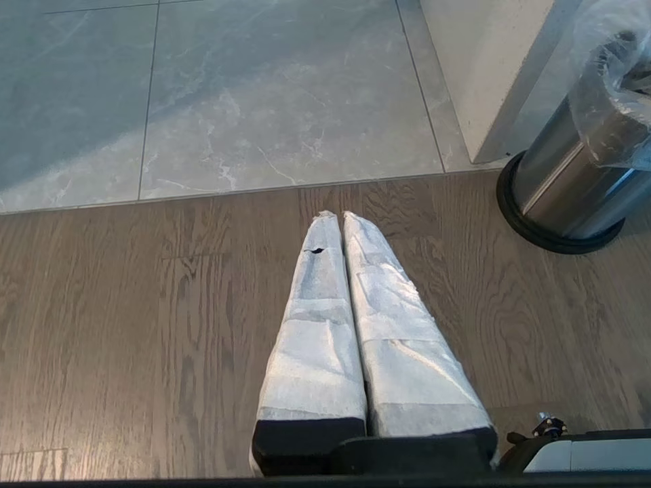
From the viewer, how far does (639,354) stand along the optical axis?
0.739 metres

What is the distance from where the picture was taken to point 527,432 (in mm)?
669

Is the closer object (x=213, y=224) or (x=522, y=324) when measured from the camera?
(x=522, y=324)

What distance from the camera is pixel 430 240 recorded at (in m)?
0.825

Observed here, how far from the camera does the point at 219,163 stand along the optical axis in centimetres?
89.3

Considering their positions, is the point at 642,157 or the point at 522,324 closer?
the point at 642,157

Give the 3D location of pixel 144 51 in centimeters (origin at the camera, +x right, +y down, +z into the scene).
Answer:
(-44.0, -46.8, 104.6)

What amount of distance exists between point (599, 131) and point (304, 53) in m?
0.678

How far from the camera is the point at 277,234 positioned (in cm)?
82.2

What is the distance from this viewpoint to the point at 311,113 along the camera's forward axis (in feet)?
3.155

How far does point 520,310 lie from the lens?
0.767 meters

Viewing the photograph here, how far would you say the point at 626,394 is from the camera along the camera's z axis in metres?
0.708

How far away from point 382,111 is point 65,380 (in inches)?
31.43

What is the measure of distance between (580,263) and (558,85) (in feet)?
1.330

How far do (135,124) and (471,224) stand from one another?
2.387 feet

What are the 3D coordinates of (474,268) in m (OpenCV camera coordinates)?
(0.263, 0.045, 0.801)

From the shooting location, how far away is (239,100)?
977 mm

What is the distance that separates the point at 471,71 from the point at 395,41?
0.289 m

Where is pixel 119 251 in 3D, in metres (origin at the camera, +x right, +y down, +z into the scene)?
(-0.384, 0.013, 0.796)

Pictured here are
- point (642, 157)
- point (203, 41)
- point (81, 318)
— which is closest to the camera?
point (642, 157)

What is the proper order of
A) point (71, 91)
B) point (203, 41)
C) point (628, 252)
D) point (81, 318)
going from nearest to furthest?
point (81, 318) < point (628, 252) < point (71, 91) < point (203, 41)

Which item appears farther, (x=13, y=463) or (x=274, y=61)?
(x=274, y=61)

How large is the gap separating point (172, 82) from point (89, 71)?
8.21 inches
